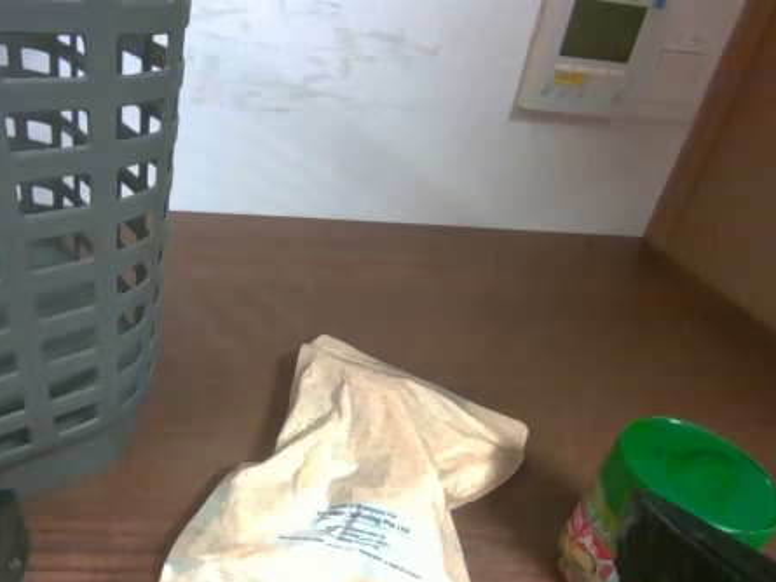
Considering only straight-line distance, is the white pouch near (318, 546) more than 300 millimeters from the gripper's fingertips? no
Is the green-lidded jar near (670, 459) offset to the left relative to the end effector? no
